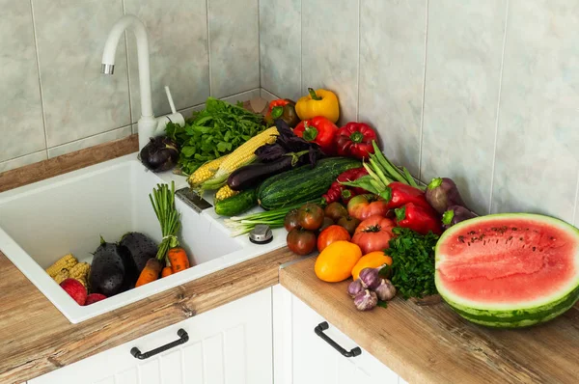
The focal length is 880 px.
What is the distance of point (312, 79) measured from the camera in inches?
103

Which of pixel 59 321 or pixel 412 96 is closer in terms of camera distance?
pixel 59 321

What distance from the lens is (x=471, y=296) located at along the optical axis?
178 centimetres

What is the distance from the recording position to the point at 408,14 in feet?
7.16

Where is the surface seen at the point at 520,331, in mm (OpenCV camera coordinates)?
(481, 290, 1834)

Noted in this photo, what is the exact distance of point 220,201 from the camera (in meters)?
2.28

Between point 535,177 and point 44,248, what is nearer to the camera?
point 535,177

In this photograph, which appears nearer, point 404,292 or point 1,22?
point 404,292

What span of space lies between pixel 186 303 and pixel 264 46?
1.08m

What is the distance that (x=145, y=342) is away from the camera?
6.47 ft

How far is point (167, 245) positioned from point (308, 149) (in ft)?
1.51

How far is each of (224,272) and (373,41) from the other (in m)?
0.74

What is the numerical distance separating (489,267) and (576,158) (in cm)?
30

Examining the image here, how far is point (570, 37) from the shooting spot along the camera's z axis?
180 cm

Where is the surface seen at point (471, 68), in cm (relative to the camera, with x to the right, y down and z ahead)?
(42, -29, 205)

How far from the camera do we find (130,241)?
2465 millimetres

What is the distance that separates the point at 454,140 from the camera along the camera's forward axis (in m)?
2.17

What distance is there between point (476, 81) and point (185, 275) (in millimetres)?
814

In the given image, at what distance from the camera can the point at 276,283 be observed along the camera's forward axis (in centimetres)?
211

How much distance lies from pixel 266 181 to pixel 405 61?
0.47 meters

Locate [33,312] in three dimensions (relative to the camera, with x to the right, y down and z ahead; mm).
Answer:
(-564, 264, 1939)
